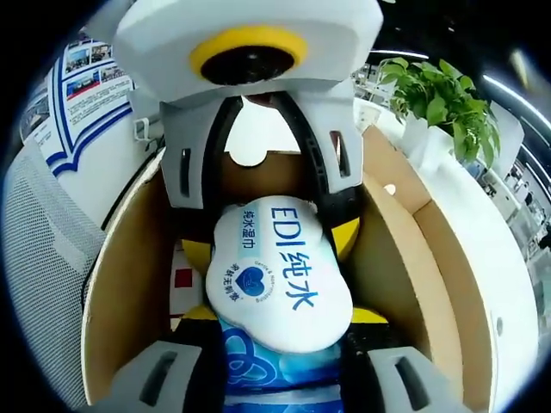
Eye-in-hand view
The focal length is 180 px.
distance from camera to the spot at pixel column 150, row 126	129.7 cm
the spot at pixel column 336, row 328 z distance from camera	7.0 cm
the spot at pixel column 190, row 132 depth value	7.4 cm
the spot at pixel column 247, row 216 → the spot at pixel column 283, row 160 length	5.1 cm
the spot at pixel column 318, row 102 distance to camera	7.0 cm
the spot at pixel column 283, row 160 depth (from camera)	13.2 cm
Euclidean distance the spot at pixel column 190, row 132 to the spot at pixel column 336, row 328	11.6 cm
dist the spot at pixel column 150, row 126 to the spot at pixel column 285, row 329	211.6 cm
